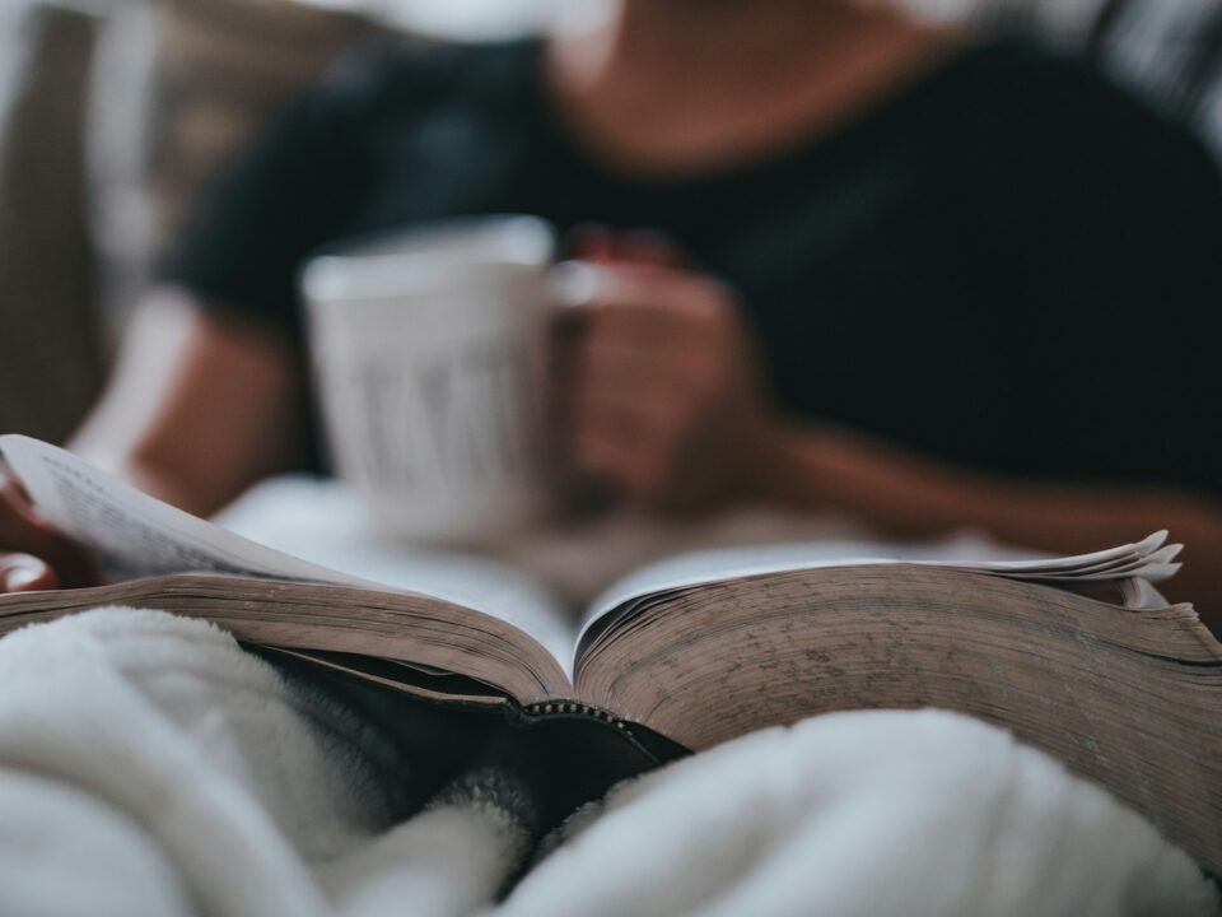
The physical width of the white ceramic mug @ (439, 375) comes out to 10.7 cm.
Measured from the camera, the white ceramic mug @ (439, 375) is 38.8 cm away.
